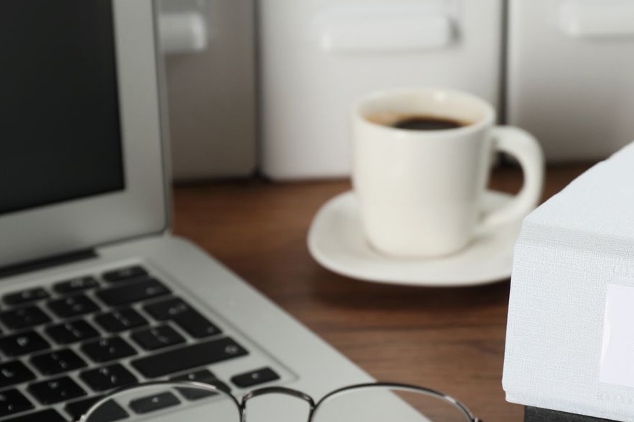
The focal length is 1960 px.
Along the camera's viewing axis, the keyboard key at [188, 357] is 0.767 m out.
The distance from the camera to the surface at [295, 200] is 0.938 m.
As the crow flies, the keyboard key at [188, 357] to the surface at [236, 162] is 0.209 m.
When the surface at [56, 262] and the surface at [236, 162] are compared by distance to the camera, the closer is the surface at [56, 262].
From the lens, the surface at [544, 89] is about 0.951 m away.
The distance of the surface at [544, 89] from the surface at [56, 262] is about 0.261 m.
